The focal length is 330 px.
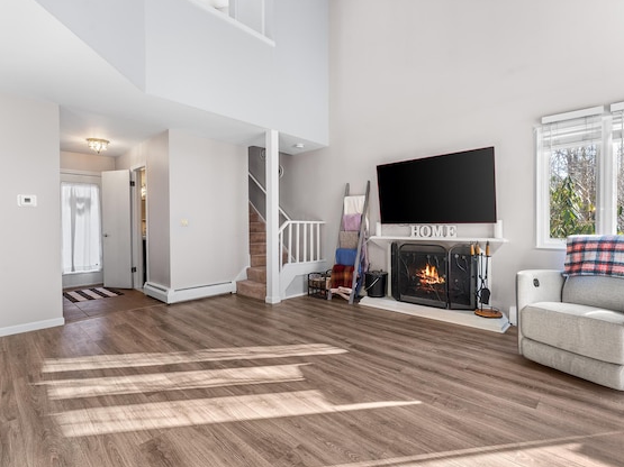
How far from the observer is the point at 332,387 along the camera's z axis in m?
2.14

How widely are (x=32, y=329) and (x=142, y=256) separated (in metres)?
2.43

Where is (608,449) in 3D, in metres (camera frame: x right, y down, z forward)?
(1.38, 1.00, 1.49)

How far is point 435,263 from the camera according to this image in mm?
3917

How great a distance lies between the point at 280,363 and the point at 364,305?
2024mm

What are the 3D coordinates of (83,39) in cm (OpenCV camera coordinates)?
(-165, -140, 246)

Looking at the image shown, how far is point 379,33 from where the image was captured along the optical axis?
4589mm

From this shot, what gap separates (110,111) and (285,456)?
3.96m

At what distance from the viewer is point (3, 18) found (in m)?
2.21

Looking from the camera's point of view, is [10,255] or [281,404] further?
[10,255]

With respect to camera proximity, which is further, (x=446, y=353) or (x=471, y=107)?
(x=471, y=107)

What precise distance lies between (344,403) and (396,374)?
0.55 meters

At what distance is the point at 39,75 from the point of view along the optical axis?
9.80 feet

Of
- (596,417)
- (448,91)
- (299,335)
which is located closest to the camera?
(596,417)

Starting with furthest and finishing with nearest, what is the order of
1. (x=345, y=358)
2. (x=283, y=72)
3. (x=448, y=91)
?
1. (x=283, y=72)
2. (x=448, y=91)
3. (x=345, y=358)

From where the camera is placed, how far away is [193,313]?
4072 mm

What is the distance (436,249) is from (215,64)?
3376 mm

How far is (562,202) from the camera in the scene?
10.4 ft

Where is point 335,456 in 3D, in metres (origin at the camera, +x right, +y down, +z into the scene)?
(0.11, 1.01, 1.51)

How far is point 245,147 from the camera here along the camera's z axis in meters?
5.49

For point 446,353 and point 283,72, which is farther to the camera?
point 283,72

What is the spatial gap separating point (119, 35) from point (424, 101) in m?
3.28

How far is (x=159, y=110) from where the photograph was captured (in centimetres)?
380
